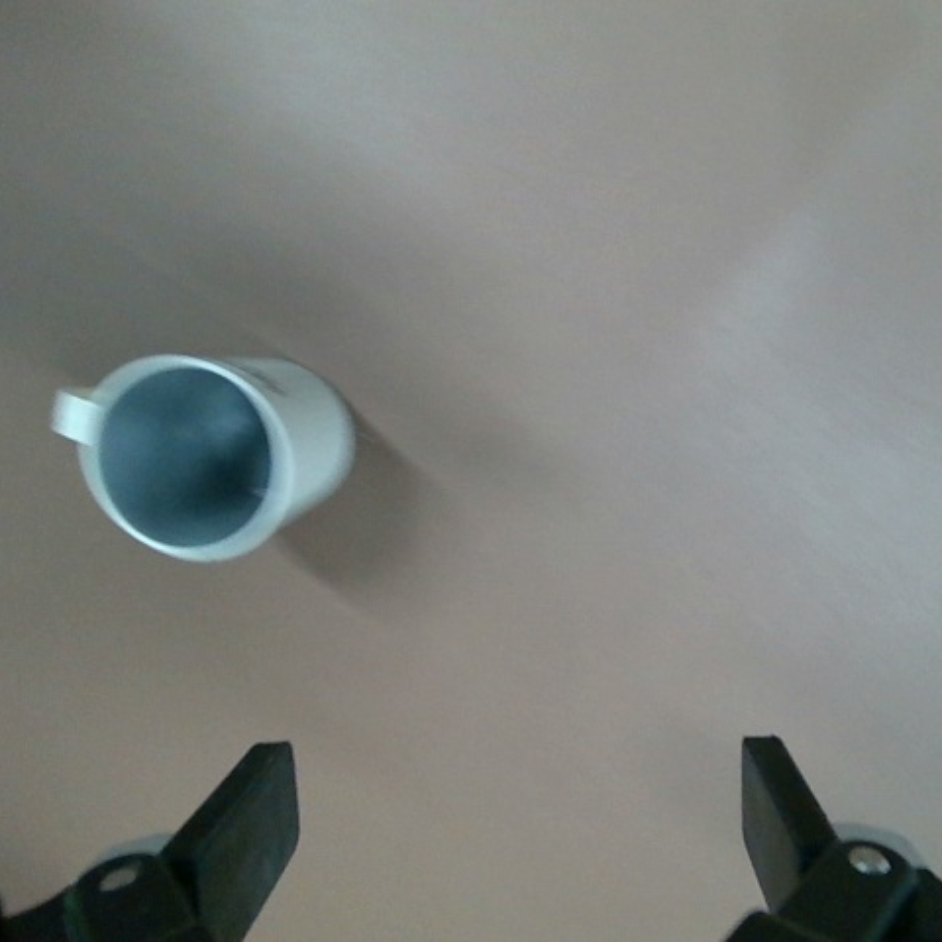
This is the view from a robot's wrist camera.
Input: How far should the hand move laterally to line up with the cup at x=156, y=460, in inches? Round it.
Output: Left: 7 in
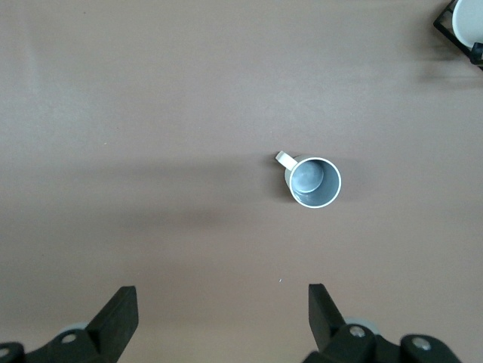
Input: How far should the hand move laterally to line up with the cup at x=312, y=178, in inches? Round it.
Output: Right: 6 in
